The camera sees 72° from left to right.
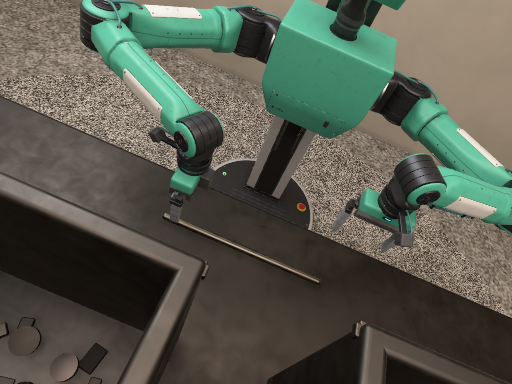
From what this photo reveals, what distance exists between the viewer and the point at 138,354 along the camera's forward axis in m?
0.393

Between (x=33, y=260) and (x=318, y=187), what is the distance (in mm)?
1822

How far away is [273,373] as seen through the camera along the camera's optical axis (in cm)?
79.3

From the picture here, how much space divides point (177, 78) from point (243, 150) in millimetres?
755

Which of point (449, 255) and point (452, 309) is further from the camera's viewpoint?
point (449, 255)

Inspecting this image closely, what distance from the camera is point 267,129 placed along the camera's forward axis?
7.997 feet

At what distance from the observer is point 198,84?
251.8 centimetres

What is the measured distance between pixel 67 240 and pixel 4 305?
346mm

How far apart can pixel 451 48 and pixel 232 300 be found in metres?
2.072

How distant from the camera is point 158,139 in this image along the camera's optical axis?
70.0cm

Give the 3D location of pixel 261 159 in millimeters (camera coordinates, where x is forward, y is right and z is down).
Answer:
(1569, 24, -145)

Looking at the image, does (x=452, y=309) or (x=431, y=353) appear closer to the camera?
(x=431, y=353)

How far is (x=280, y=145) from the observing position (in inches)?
58.06

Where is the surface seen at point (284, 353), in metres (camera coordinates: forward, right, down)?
(0.825, 0.067, 0.378)

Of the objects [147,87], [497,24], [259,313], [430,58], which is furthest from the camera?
[430,58]

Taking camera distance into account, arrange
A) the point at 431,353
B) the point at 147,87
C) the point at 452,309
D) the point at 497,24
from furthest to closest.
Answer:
the point at 497,24
the point at 452,309
the point at 147,87
the point at 431,353

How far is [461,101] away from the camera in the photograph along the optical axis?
7.591ft

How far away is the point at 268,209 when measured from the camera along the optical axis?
1698 mm

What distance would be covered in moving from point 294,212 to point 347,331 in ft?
2.858

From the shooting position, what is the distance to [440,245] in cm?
224.0

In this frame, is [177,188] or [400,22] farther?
[400,22]

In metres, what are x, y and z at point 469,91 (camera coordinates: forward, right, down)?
(2.252, 1.364, -0.642)

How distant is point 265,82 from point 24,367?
877 mm
